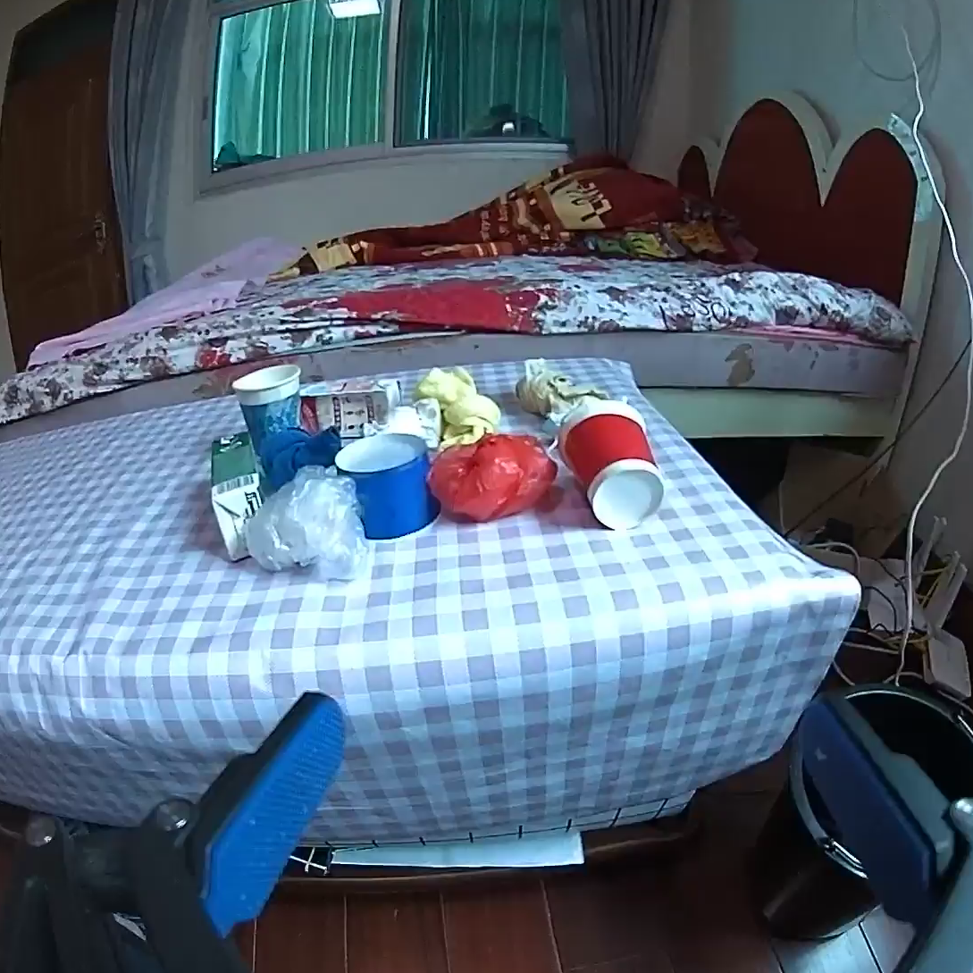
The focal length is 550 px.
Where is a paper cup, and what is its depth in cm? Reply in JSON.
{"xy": [606, 450], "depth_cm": 36.5}
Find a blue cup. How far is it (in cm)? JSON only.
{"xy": [387, 466], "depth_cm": 35.2}
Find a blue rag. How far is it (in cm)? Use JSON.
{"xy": [288, 450], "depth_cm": 40.5}
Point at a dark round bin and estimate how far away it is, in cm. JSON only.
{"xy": [809, 885], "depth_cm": 40.7}
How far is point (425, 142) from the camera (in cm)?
174.2
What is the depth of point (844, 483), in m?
1.10
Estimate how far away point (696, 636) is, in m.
0.32
